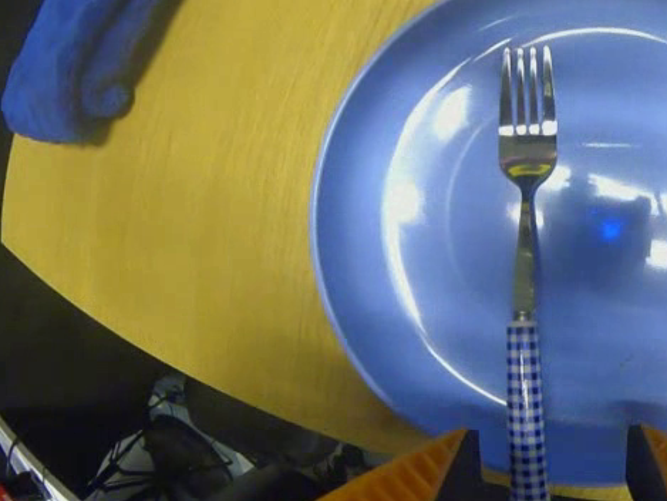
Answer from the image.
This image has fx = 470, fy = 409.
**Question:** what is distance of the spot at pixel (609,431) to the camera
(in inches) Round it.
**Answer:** 6 in

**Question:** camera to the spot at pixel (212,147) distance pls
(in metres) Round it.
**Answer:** 0.24 m

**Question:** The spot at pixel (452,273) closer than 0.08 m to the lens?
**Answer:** no

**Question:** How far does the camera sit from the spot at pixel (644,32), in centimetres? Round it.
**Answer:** 13 cm

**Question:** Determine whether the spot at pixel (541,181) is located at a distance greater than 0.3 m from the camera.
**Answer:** no

